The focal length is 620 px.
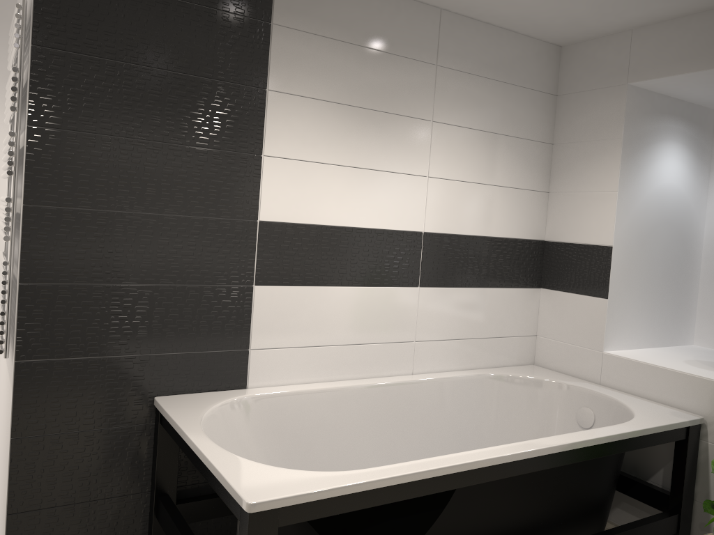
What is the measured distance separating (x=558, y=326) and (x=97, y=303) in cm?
242

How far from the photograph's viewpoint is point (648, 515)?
2993 millimetres

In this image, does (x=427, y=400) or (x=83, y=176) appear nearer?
(x=83, y=176)

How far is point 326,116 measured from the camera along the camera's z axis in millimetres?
2790

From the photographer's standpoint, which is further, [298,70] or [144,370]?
[298,70]

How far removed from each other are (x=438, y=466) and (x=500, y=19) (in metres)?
2.29

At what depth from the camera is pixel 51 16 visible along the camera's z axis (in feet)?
7.17

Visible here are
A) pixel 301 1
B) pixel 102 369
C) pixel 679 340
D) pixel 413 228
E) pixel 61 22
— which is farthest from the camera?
pixel 679 340

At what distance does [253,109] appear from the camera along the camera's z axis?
261 cm

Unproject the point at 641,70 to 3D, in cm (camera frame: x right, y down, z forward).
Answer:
(144, -90, 312)

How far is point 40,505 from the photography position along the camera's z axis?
228 centimetres

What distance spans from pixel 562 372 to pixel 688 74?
1.66 metres

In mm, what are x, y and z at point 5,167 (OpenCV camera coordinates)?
(-1354, -307, 2379)

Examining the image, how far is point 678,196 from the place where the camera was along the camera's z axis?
349 centimetres

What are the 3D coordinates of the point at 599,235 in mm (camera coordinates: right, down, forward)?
(1292, -61, 3286)

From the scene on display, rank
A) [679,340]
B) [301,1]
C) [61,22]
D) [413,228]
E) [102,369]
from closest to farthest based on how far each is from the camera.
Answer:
1. [61,22]
2. [102,369]
3. [301,1]
4. [413,228]
5. [679,340]

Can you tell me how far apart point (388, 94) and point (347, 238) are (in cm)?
72

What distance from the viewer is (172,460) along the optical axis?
2.46 meters

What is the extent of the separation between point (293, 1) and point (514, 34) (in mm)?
1327

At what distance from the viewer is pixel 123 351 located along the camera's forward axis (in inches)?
94.4

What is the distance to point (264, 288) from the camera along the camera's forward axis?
269cm

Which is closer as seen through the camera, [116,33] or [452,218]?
[116,33]

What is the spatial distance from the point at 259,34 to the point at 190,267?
3.33 feet
